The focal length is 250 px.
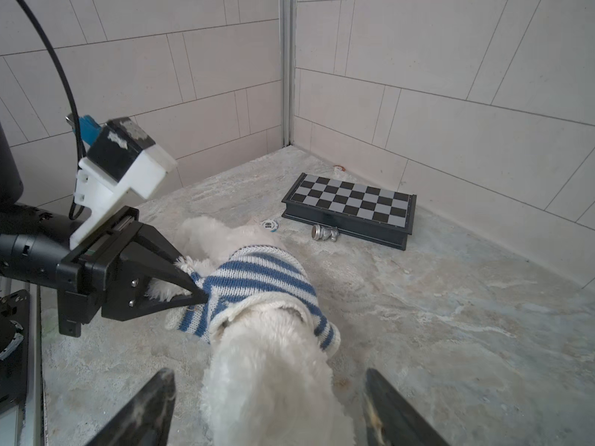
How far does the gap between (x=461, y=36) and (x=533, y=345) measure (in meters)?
0.447

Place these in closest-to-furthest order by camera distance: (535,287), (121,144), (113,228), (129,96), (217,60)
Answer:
(121,144)
(113,228)
(535,287)
(129,96)
(217,60)

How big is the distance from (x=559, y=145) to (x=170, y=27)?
0.730 metres

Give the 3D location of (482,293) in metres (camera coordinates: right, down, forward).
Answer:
(0.281, 0.104, 0.430)

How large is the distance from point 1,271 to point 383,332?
0.415 metres

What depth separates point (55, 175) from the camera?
1.619ft

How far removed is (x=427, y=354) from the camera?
1.144 ft

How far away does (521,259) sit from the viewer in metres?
0.490

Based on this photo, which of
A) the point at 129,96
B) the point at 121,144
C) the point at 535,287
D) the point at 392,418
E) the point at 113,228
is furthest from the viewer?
the point at 129,96

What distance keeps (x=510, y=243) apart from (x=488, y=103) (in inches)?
9.22

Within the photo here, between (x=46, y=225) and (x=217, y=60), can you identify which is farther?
(x=217, y=60)

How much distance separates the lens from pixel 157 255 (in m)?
0.195

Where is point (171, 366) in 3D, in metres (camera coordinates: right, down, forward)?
(-0.171, 0.181, 0.307)

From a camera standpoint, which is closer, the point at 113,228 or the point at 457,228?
the point at 113,228

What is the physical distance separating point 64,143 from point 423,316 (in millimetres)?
748

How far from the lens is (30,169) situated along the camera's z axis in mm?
462

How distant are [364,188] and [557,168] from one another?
277mm

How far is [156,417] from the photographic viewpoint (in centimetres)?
6.6

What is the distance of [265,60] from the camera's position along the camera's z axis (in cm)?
72.0

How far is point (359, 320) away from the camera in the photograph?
1.244 feet

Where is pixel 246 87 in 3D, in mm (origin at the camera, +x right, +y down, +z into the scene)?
(-150, -354, 716)

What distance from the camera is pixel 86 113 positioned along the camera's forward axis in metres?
0.496
